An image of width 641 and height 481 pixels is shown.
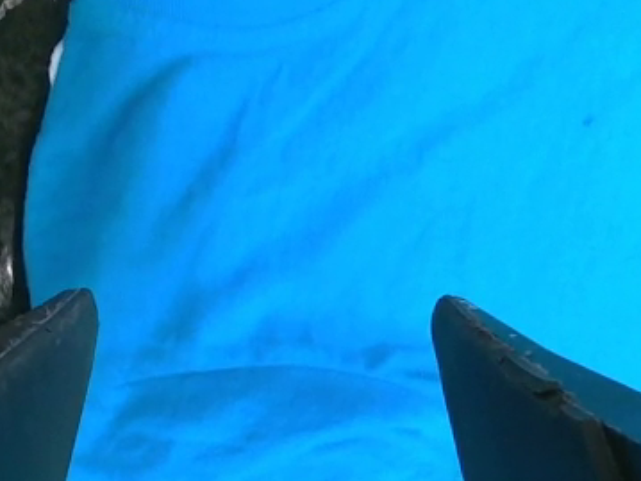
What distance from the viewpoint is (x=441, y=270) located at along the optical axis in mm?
281

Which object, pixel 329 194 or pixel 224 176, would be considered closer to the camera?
pixel 224 176

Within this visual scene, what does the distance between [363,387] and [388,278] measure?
0.137 ft

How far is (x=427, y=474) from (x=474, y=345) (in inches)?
6.98

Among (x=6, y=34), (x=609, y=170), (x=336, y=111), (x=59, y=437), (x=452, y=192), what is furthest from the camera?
(x=609, y=170)

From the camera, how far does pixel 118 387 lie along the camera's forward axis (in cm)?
21.2

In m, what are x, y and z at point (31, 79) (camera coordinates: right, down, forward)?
(-0.084, -0.047, 0.196)

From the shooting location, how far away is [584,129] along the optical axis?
12.65 inches

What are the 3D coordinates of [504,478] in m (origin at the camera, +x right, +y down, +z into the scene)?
(0.028, 0.037, 0.110)

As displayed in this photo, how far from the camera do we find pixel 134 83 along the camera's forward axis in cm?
20.4

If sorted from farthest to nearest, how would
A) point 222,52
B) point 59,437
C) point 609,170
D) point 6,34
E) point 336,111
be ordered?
point 609,170, point 336,111, point 222,52, point 6,34, point 59,437

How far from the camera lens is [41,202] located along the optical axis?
197mm

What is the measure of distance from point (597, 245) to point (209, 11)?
0.215m

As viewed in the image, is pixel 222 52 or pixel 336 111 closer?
pixel 222 52

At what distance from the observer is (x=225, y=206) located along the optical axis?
0.748ft

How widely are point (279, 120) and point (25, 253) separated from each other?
0.304 ft

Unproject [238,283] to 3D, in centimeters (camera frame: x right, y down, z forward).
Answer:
(-2.8, 1.4, 23.3)

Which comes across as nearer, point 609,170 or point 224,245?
point 224,245

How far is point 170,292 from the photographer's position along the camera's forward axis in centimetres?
22.0

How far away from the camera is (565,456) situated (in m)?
0.087

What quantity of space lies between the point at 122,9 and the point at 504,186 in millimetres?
173

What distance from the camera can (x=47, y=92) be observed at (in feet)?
0.653

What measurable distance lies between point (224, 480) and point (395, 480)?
0.075 m
